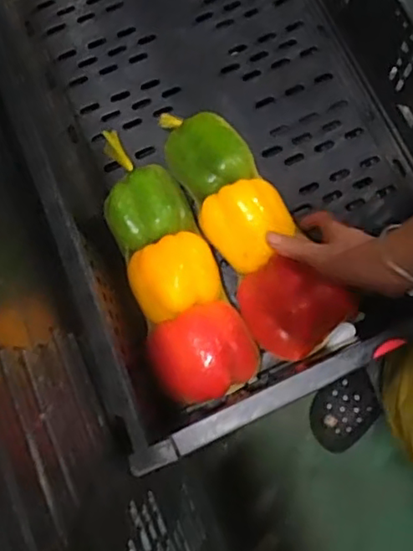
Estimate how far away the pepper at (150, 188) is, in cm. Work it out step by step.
Opposite edges: (109, 130), (155, 243)
Physical size: about 13.0 cm
Size in the image = sqrt((155 - 109)^2 + (243 - 130)^2) = 122 px
Focal length: about 610 px
Distance from the camera = focal length * physical size / size in the image = 610 * 13.0 / 122 = 65.0 cm
